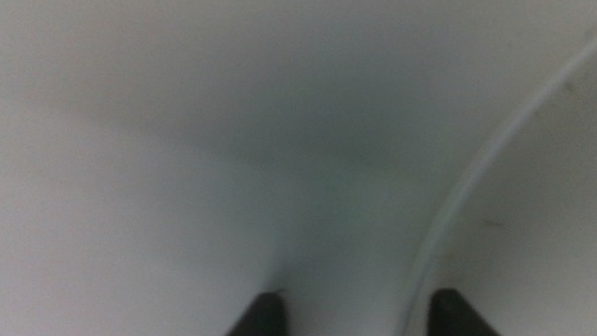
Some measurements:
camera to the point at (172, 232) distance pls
~12.0 cm
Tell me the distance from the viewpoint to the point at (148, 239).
~12.0 cm
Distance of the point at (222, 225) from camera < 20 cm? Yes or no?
yes
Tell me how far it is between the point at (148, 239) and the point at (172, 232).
~0.5 cm
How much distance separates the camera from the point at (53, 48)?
~11.2 cm
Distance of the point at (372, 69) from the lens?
~11.8 cm
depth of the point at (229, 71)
~11.6 cm
